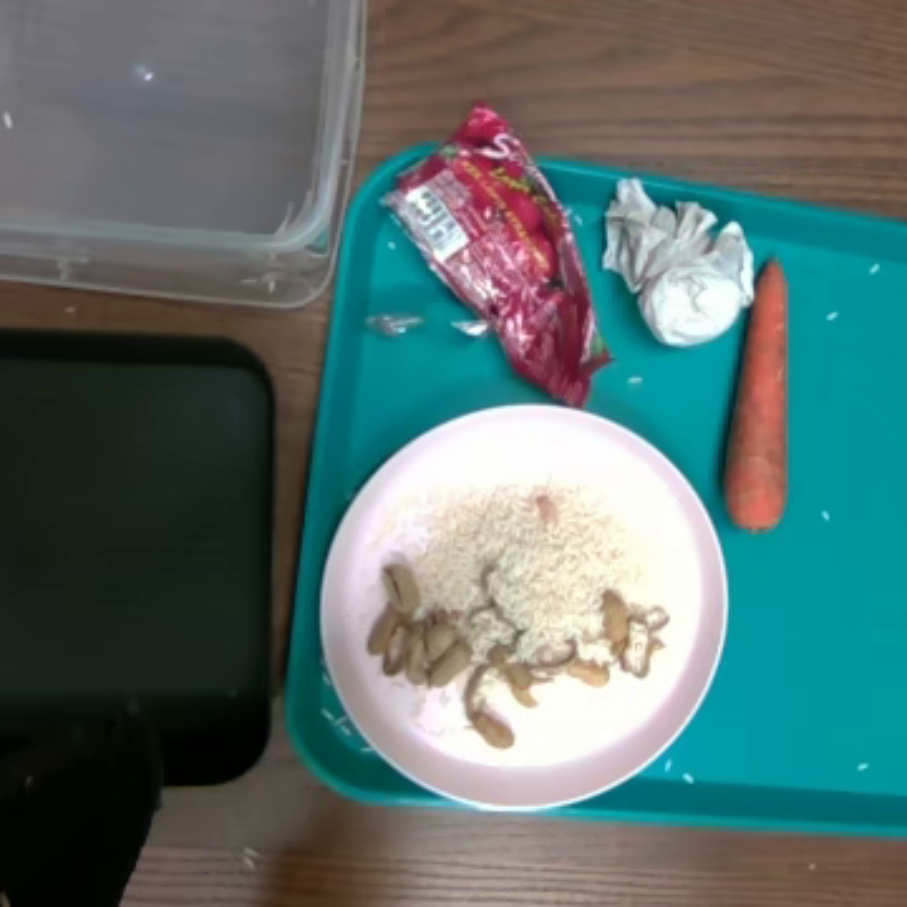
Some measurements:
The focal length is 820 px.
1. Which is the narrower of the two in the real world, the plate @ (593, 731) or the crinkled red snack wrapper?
the crinkled red snack wrapper
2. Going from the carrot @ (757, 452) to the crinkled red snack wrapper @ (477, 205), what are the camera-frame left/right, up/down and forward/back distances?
12.9 cm left, 11.1 cm up and 1.3 cm back
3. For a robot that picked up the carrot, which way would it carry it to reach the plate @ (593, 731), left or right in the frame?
left
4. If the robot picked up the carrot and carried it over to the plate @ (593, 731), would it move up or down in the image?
down
